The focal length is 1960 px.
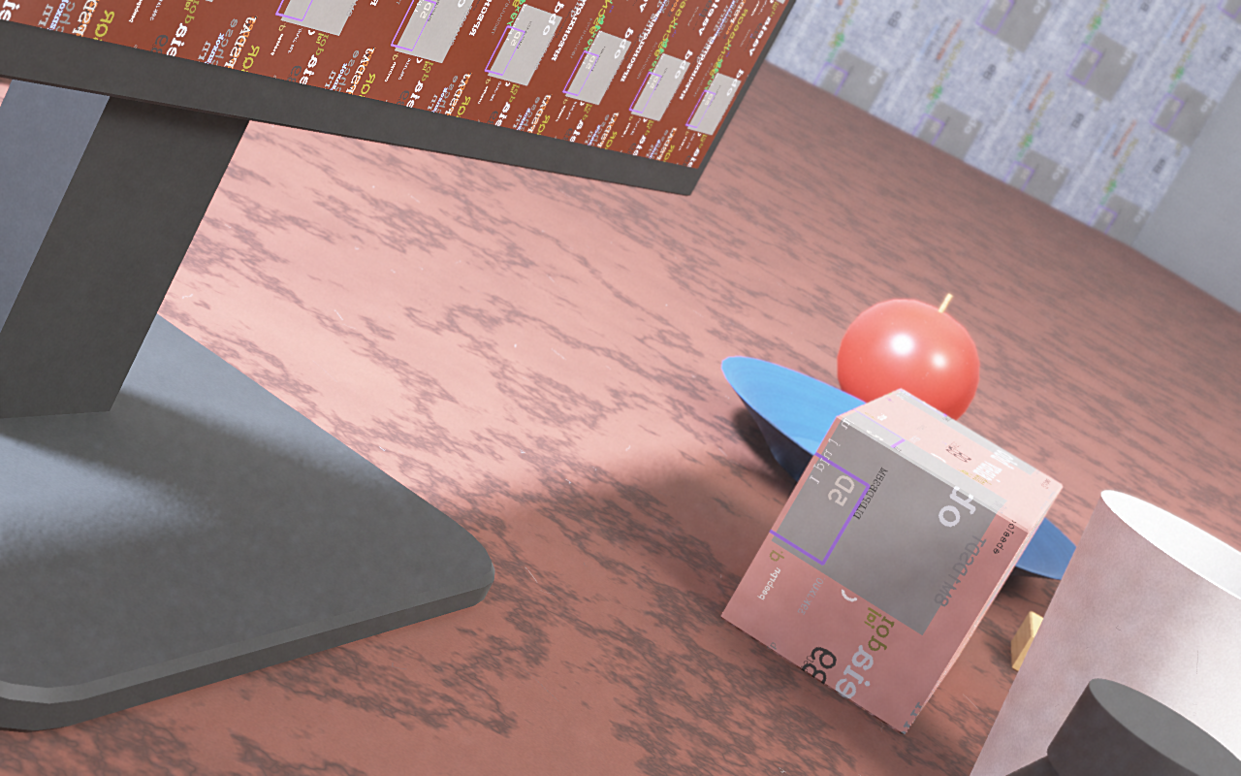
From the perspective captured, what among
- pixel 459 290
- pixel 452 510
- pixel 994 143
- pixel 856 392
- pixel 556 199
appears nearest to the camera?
pixel 452 510

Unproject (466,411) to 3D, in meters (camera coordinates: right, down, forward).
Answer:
(-0.054, 0.008, 0.691)

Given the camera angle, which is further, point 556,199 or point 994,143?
point 994,143

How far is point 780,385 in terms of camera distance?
0.927 m

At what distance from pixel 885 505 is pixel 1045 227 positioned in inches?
131.56

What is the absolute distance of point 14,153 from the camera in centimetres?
43.6

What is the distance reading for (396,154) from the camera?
1073mm

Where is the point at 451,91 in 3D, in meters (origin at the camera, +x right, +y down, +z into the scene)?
(-0.046, -0.080, 0.532)

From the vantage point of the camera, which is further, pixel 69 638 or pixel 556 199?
pixel 556 199

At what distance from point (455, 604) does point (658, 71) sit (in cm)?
21.7

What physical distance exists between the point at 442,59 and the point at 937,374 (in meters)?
0.543

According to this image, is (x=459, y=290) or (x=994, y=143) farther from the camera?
(x=994, y=143)

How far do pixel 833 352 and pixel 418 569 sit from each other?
726mm

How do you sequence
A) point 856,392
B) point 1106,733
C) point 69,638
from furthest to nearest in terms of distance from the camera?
1. point 856,392
2. point 69,638
3. point 1106,733

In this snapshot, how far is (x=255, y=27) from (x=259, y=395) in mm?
151

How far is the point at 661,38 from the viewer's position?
24.86 inches

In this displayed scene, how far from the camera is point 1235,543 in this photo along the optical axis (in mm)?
1313

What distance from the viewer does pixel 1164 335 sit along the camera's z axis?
277.6cm

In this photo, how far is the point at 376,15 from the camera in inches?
18.87

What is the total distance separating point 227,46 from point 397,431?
217 mm

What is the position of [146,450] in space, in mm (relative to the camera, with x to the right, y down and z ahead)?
(-117, 15, 484)

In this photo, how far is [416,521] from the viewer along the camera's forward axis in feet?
1.750

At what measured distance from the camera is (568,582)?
582mm
